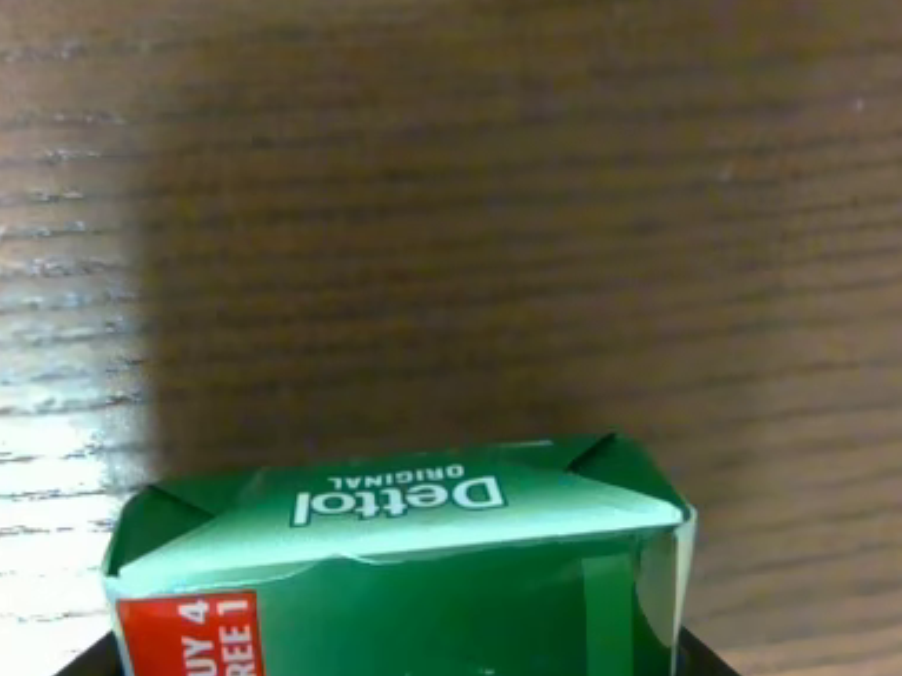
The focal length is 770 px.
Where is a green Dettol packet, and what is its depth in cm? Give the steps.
Location: (399, 615)
Edge pixels: (116, 630), (677, 630)
Size in the image = 677 - 116 = 561 px
Real size: about 5.0 cm
Depth = focal length * real size / size in the image = 770 * 5.0 / 561 = 6.9 cm
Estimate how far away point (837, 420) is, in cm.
9.5
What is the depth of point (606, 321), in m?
0.088
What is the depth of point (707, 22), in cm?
7.9
